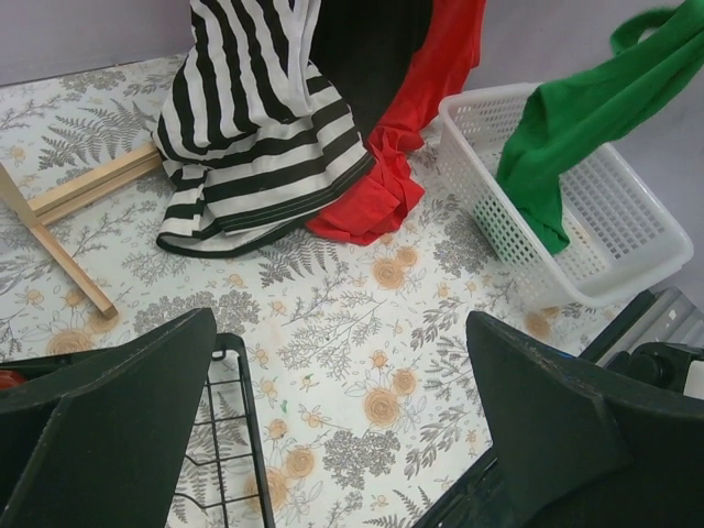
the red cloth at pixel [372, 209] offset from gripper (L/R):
3.6 centimeters right
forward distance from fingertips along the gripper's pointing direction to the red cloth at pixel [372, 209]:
32.5 centimeters
